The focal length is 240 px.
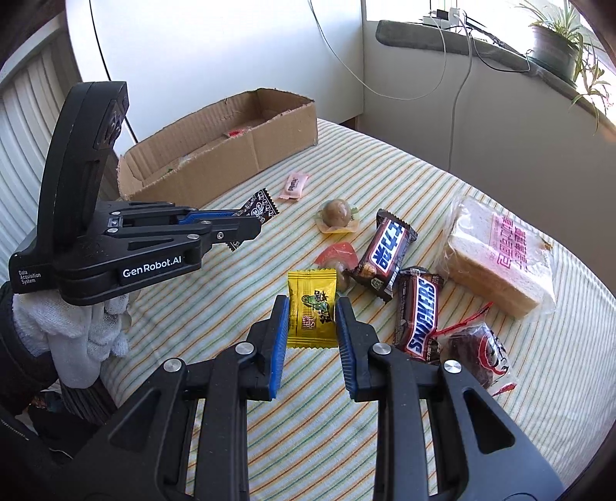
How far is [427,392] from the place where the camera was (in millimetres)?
60

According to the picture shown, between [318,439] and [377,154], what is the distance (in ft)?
0.985

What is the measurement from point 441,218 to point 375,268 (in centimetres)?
10.9

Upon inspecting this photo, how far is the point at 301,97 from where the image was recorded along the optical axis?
0.918 feet

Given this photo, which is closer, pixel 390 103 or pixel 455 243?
pixel 455 243

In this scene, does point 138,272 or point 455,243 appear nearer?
point 138,272

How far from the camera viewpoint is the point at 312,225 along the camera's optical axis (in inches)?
8.60

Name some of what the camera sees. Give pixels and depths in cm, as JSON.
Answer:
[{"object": "dark red-edged packet", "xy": [477, 351], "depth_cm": 10.5}, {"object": "yellow snack packet", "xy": [312, 308], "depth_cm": 11.9}]

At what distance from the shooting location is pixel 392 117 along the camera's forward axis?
590 mm

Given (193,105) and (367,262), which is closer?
(367,262)

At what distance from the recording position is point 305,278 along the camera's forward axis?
5.12 inches

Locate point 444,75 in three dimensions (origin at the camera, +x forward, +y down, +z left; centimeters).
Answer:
(38.9, -39.7, -32.2)

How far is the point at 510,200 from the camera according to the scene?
436 millimetres

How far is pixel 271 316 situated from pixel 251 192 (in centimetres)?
18.9

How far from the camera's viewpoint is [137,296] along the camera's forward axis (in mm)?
180

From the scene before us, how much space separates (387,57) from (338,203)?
0.557 metres

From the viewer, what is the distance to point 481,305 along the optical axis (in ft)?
0.494

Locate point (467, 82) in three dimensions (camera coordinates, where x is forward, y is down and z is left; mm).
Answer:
(357, -367, -362)
